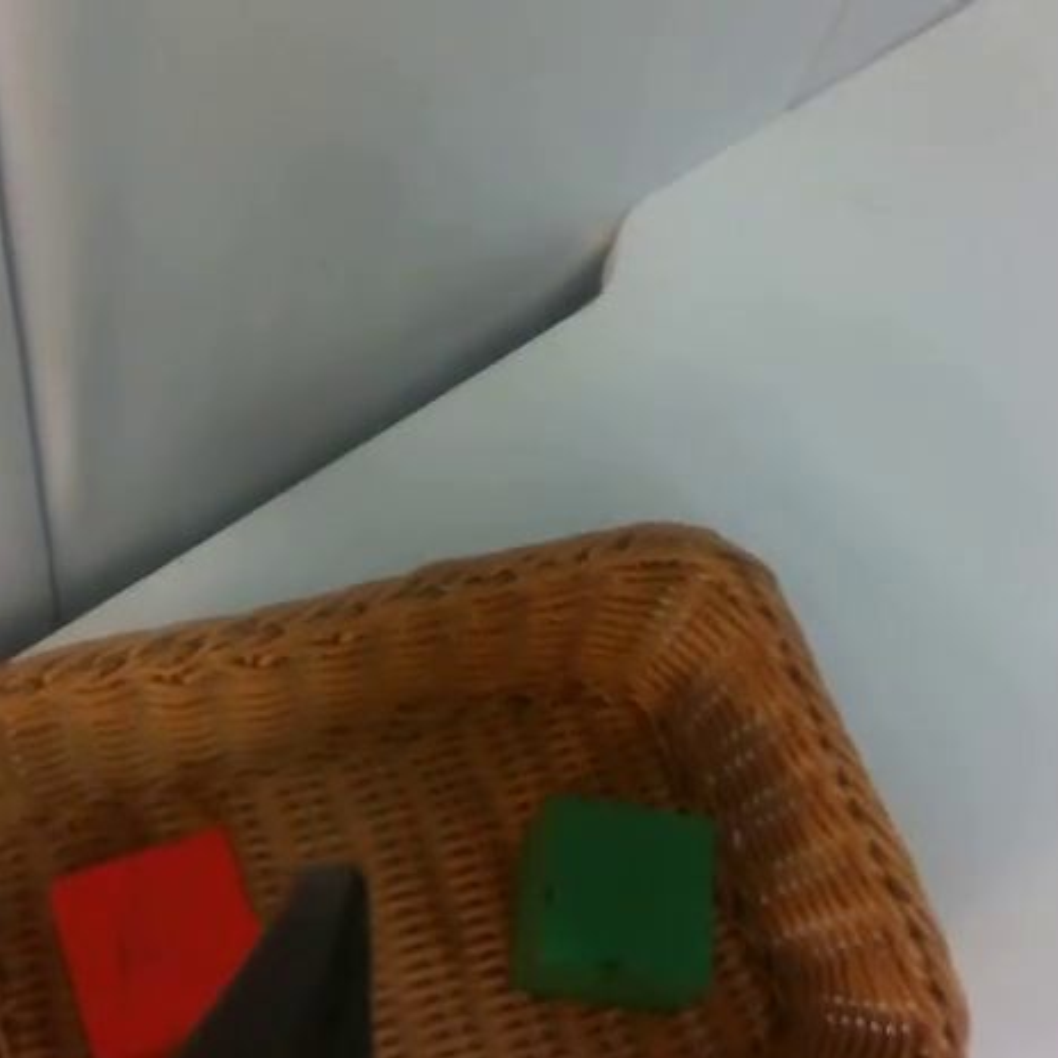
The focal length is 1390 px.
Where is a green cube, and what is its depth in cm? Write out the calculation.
Position in the image: (614, 890)
Opposite edges: (604, 1002), (631, 805)
Size in pixels = sqrt((631 - 604)**2 + (1002 - 805)**2) = 199 px
Actual size ~ 5.6 cm
Depth = focal length * actual size / size in pixels = 1390 * 5.6 / 199 = 39.1 cm
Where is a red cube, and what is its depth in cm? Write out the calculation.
Position in the image: (158, 924)
Opposite edges: (73, 985), (259, 923)
Size in pixels = sqrt((259 - 73)**2 + (985 - 923)**2) = 196 px
Actual size ~ 4.9 cm
Depth = focal length * actual size / size in pixels = 1390 * 4.9 / 196 = 34.8 cm
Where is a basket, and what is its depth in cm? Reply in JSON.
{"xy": [386, 728], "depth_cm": 45.3}
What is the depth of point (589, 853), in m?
0.40
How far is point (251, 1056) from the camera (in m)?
0.08
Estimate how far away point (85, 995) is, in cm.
35.5
